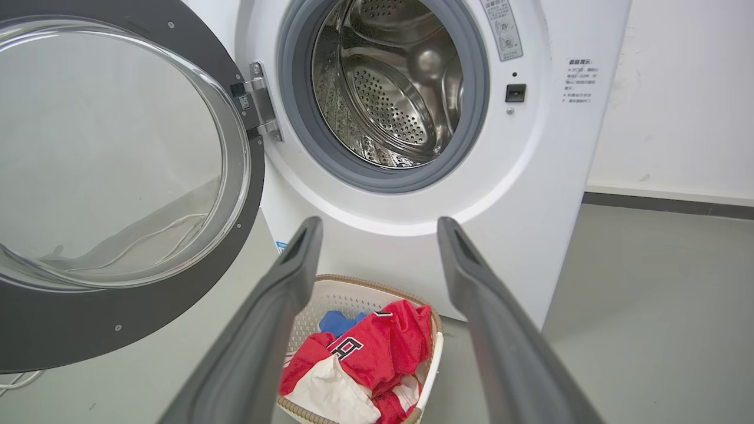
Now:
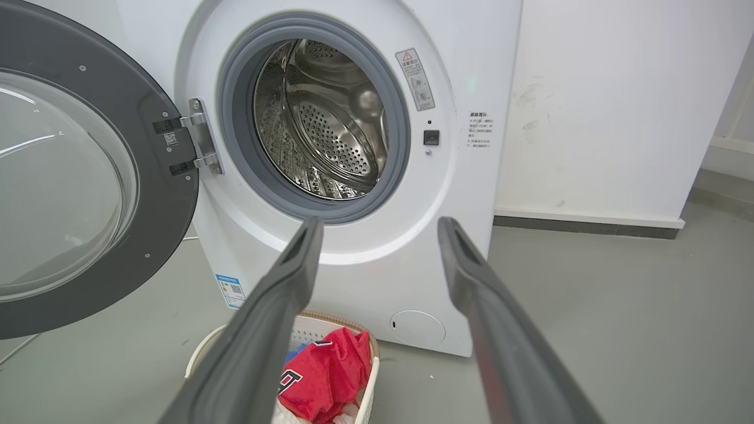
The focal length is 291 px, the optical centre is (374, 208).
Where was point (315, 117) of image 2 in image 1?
[370, 83]
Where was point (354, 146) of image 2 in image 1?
[411, 113]
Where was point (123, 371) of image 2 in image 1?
[195, 327]
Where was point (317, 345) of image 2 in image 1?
[377, 315]
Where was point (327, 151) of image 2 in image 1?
[382, 119]
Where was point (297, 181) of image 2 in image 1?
[353, 150]
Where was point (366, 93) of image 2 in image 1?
[426, 53]
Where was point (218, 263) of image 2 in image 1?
[278, 230]
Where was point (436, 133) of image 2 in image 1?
[521, 87]
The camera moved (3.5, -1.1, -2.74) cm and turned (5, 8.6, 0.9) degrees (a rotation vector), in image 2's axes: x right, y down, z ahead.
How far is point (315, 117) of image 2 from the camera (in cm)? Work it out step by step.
Same point in image 1: (370, 83)
Lens distortion: small
Corrected for the turn = (370, 83) rotated by (-5, -8.6, -0.9) degrees = (325, 111)
Parallax in x = 325 - 315 = 10 px
Pixels from centre = 325 - 374 = -49 px
Depth = (focal length × move right - pixels from centre × move ahead) / parallax = (291 × 3.5 - (-49) × (-2.74)) / 10 = (1018.5 - 134.26) / 10 = 884.24 / 10 = 88.4 cm
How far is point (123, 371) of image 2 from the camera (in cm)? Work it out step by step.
Same point in image 1: (195, 327)
Lens distortion: too large to triangulate
Estimated depth ≈ 64.6 cm
